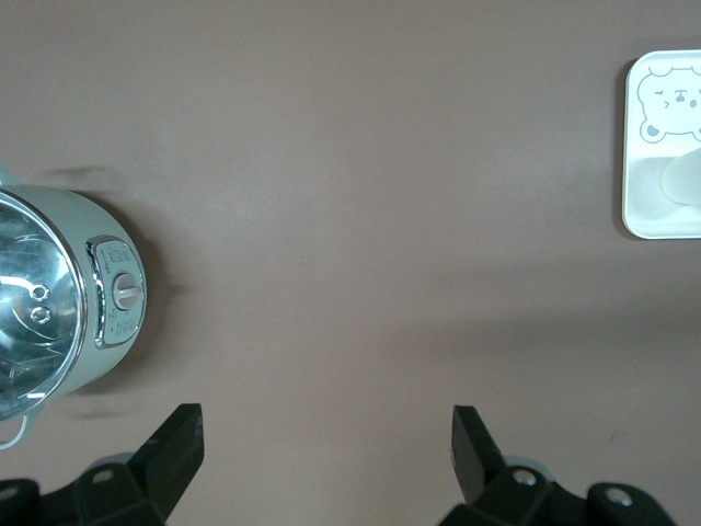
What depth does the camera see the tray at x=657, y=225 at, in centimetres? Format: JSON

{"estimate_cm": 51.8}

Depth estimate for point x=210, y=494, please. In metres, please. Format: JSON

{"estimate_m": 0.564}

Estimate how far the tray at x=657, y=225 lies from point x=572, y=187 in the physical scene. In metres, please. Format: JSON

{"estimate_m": 0.114}

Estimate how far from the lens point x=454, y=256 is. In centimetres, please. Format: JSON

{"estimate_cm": 53.2}

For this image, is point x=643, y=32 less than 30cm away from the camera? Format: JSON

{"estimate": false}

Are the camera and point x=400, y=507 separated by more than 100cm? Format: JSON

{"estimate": false}

